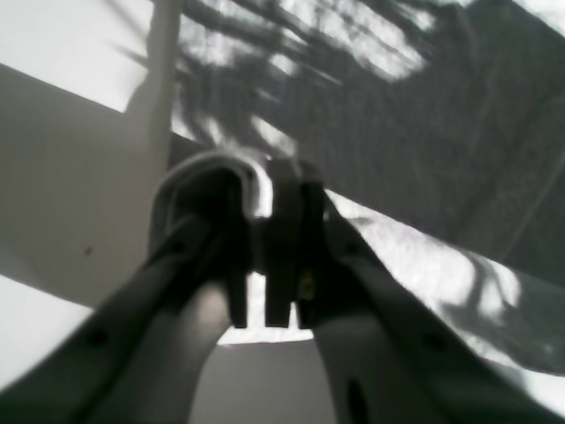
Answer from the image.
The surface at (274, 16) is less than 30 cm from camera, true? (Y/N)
Y
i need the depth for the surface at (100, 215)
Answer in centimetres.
around 16.6 cm
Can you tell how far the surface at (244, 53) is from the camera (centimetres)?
around 19.9 cm
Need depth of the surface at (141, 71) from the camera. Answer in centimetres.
around 18.0 cm
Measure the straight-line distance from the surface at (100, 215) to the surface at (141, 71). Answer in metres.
around 0.070 m
